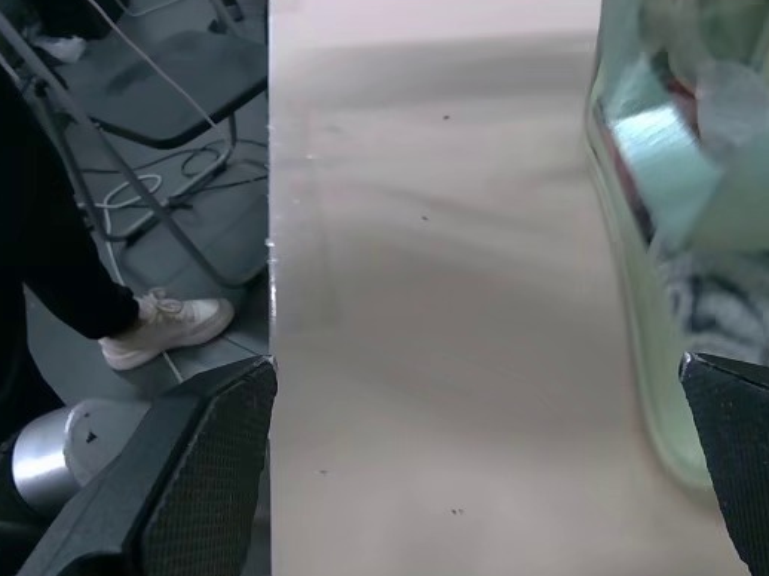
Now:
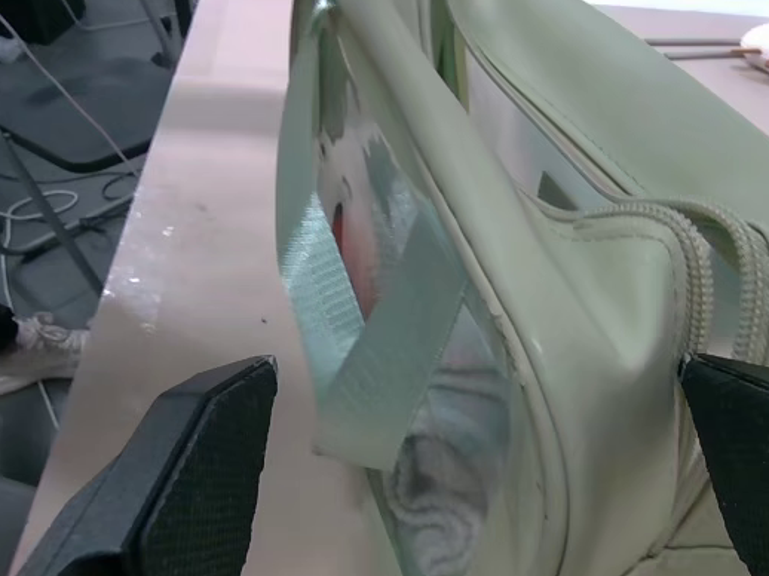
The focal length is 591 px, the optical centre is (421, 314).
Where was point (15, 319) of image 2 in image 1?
[135, 298]
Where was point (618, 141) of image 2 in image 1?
out of view
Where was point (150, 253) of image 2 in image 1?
[302, 176]
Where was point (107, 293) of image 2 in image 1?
[275, 216]
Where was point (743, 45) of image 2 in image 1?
out of view
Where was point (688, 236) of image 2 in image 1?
out of view
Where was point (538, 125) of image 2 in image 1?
out of view
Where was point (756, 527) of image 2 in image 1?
on the gripper
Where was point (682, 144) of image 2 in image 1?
out of view
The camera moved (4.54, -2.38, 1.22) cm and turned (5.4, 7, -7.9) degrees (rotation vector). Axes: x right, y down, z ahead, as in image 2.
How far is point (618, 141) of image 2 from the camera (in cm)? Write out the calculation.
Same point in image 1: out of view, so can't triangulate
Estimated depth: about 13.2 cm
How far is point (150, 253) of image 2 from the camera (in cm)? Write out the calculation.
Same point in image 1: (302, 176)
Lens distortion: small
Corrected for the turn = (302, 176) rotated by (-5.4, -7, 7.9) degrees = (245, 210)
Disparity in x = 245 - 150 = 95 px
Pixels from centre = 245 - 421 = -176 px
Depth = (focal length * move right - pixels from centre * move ahead) / disparity = (591 * 4.54 - (-176) * 1.22) / 95 = (2683.14 - (-214.72)) / 95 = 2897.86 / 95 = 30.5 cm
